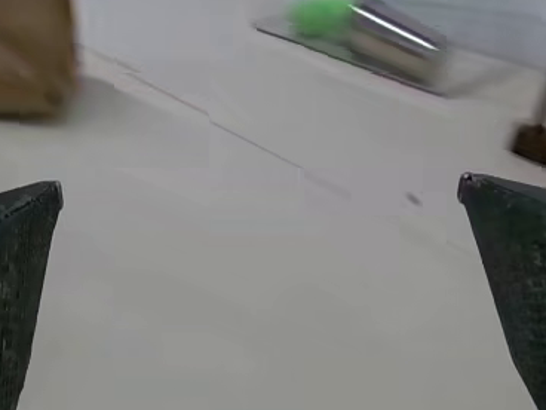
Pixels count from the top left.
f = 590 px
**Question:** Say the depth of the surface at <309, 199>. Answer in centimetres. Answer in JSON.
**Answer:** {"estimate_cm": 33.5}

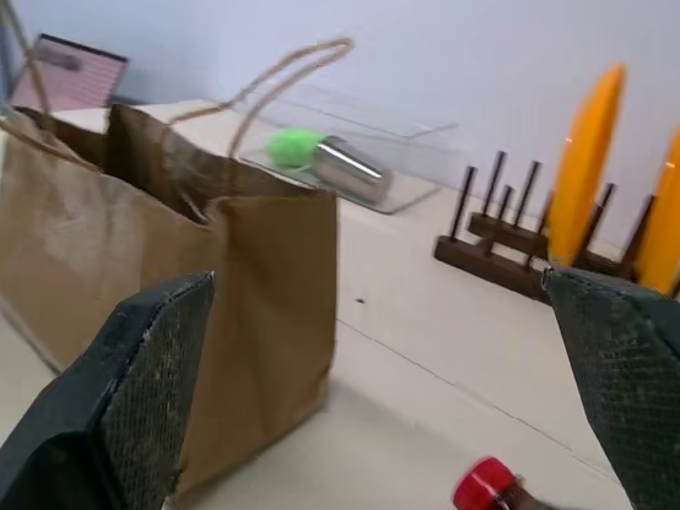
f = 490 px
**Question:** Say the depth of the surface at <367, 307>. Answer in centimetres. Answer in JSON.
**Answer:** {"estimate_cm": 39.5}

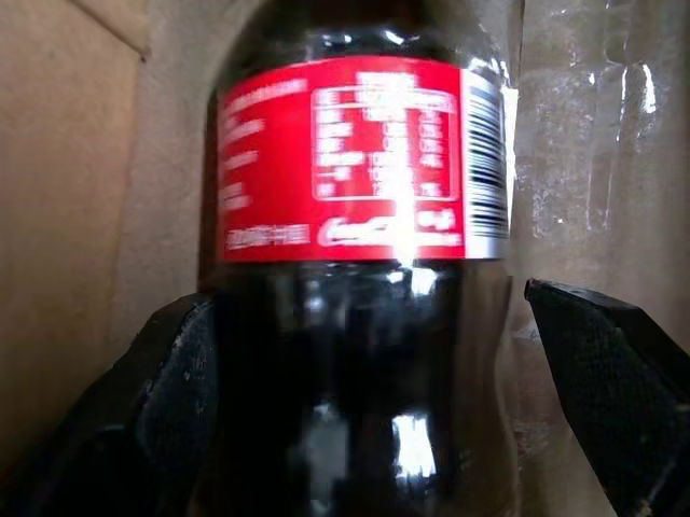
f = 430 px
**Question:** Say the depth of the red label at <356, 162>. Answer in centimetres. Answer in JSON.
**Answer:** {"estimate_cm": 7.2}

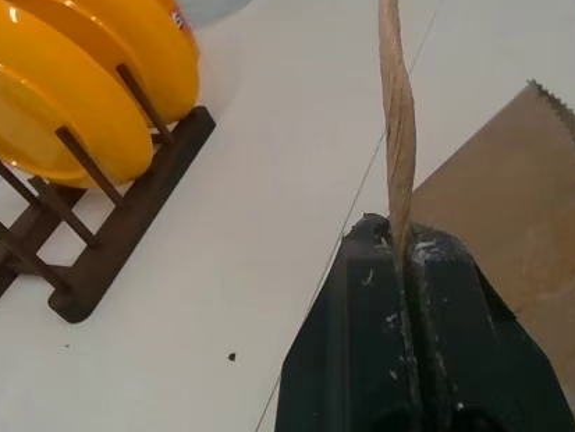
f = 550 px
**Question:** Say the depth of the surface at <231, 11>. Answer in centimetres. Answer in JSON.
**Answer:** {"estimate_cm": 64.3}

